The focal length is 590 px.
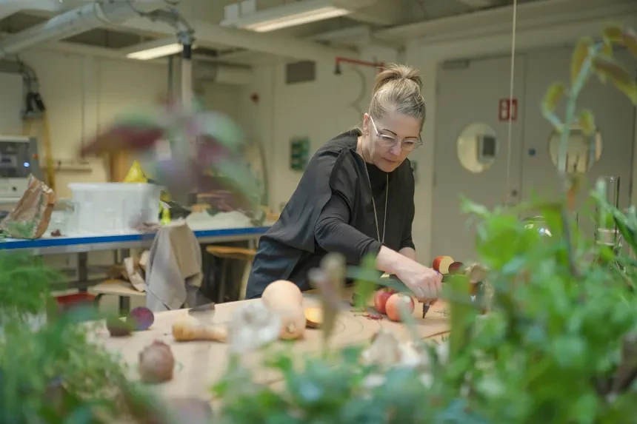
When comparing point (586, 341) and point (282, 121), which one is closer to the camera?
point (586, 341)

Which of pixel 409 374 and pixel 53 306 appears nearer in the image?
pixel 409 374

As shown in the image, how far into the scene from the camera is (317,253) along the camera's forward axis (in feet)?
5.25

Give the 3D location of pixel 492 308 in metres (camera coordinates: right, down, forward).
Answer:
(0.17, 0.09, 0.55)

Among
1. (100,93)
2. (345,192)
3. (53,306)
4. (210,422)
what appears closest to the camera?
(210,422)

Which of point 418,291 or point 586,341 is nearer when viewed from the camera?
point 586,341

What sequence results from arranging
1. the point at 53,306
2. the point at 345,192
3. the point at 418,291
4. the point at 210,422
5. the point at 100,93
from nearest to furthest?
the point at 210,422, the point at 53,306, the point at 418,291, the point at 345,192, the point at 100,93

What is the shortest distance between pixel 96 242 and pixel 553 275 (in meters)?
2.95

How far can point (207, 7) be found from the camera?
4727 millimetres

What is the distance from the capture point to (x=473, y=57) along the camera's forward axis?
468 cm

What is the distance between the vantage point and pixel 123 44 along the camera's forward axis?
6180mm

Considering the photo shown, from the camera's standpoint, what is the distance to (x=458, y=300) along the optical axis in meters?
0.56

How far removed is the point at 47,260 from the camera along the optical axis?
33.3 inches

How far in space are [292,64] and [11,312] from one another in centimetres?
594

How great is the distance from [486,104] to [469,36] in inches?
22.9

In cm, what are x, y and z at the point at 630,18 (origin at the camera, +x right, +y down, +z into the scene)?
(202, -125, 379)

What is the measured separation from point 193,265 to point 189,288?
126mm

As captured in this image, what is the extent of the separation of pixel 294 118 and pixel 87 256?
10.2 ft

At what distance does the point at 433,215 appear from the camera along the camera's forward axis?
498 centimetres

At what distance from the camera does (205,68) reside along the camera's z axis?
6.31 meters

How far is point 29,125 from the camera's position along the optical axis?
5.61 metres

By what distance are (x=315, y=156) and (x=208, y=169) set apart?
1143mm

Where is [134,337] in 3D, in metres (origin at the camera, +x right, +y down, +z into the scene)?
(-0.33, 0.23, 1.05)
